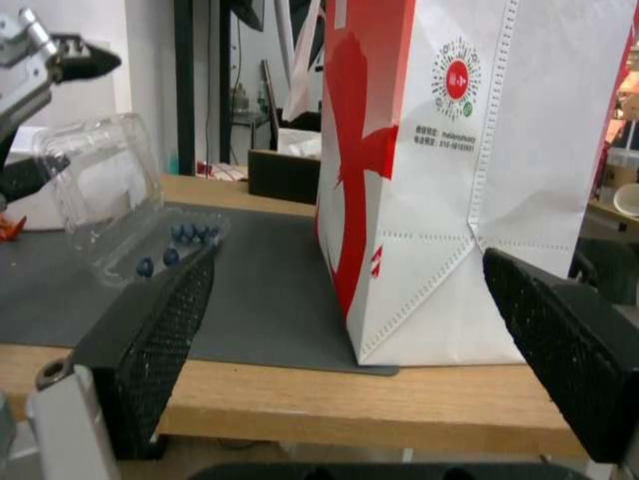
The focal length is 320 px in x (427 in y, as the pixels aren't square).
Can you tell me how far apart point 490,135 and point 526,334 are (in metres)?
0.201

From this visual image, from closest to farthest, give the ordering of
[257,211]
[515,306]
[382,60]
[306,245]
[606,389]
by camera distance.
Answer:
[606,389] < [515,306] < [382,60] < [306,245] < [257,211]

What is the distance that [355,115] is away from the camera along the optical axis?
290 millimetres

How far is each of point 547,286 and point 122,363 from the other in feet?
0.348

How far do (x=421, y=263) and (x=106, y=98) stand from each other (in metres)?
0.816

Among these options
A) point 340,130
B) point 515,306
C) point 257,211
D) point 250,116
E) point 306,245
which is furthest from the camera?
point 250,116

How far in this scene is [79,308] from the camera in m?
0.328

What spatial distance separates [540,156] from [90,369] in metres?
0.315

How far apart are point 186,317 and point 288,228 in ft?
1.631

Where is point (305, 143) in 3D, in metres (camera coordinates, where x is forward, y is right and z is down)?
(0.773, -0.032, -0.179)

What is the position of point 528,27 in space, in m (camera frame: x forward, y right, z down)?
(0.240, 0.160, -0.124)

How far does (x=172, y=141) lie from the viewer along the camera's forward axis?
1060mm

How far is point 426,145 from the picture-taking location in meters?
0.249

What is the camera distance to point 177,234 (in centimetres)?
48.0

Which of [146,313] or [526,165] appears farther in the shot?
[526,165]

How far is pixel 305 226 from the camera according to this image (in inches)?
23.93

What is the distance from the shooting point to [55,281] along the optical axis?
36.3 cm

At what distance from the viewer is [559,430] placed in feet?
0.820

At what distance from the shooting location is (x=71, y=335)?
0.963ft

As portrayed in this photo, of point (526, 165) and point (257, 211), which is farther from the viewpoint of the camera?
point (257, 211)

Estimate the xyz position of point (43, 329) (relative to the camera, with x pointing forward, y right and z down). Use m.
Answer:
(0.296, -0.256, 0.060)

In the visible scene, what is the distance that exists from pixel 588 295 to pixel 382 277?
0.614 ft

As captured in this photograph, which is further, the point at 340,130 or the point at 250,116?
the point at 250,116
